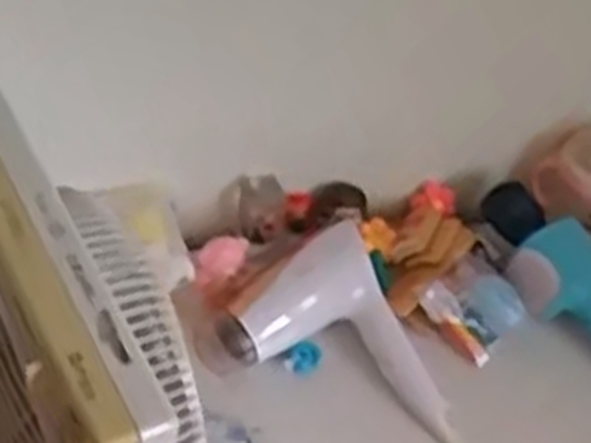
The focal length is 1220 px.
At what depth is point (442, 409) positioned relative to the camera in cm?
113.5

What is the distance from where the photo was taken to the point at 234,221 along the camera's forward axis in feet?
4.020

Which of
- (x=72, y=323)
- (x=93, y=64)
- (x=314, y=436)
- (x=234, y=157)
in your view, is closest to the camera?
(x=72, y=323)

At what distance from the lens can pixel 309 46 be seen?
134.5 centimetres

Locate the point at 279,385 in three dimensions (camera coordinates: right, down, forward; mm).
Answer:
(-14, 152, 1124)

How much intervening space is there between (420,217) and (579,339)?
0.642 ft

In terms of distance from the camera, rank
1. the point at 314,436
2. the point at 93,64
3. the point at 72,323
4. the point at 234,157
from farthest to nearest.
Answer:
the point at 234,157
the point at 93,64
the point at 314,436
the point at 72,323

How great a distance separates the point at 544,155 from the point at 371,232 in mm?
195

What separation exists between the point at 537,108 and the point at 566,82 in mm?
43

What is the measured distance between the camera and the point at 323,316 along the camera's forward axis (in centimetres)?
113.8

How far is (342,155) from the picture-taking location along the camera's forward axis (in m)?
1.437

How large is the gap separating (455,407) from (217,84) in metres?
0.430

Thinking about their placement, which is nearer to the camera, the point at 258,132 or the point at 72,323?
the point at 72,323

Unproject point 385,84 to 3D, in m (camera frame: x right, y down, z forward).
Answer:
(0.102, -0.155, 1.420)

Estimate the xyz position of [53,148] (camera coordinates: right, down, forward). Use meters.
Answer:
(-0.257, -0.078, 1.289)

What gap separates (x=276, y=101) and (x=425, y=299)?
12.05 inches

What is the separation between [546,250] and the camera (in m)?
1.209

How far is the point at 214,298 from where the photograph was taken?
115.3 cm

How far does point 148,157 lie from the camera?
1.341 meters

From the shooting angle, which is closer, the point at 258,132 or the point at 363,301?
the point at 363,301

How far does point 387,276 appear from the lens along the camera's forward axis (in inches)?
48.86

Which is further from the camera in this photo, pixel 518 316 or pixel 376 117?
pixel 376 117

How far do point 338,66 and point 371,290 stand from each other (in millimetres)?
341
